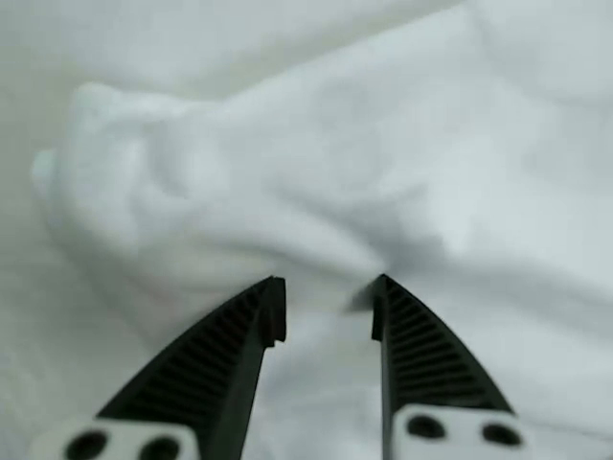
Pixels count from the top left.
| range to pixel <347, 86> (centimeters) | 11.0 |
| camera depth of pixel <526, 243> (centimeters) | 12.5 |
| depth of pixel <268, 442> (centimeters) | 14.5 |
| pixel <419, 80> camera distance (centimeters) | 11.1 |
| pixel <341, 191> distance to camera (centimeters) | 12.0 |
| distance from camera to pixel <604, 356> (centimeters) | 13.7 |
| pixel <281, 320> distance from lens (centimeters) | 12.6 |
